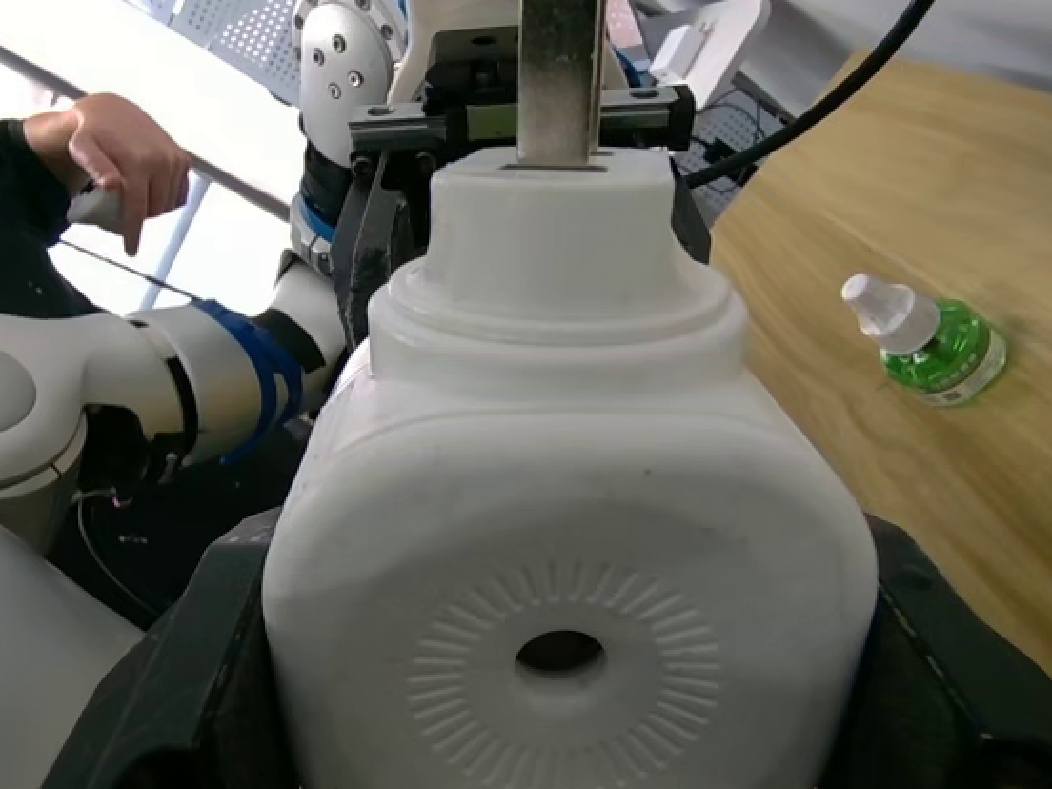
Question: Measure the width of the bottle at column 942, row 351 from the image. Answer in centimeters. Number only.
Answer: 4.2

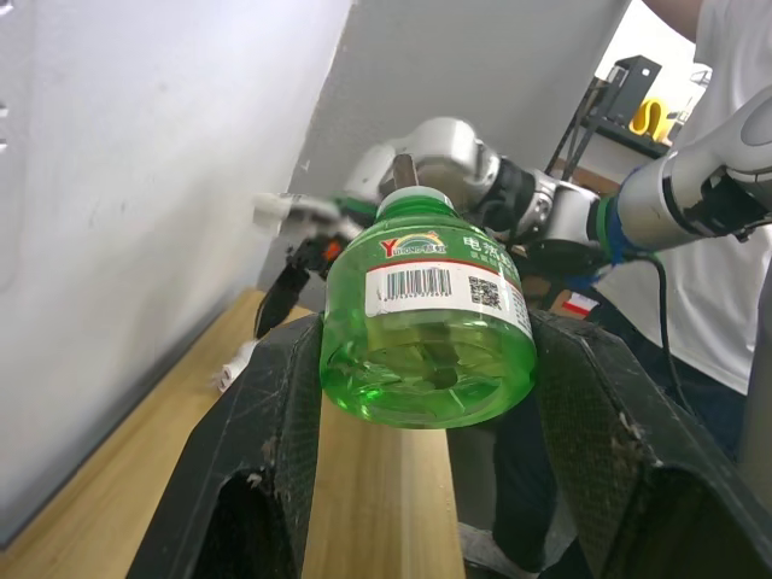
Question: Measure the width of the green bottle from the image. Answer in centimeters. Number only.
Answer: 3.9

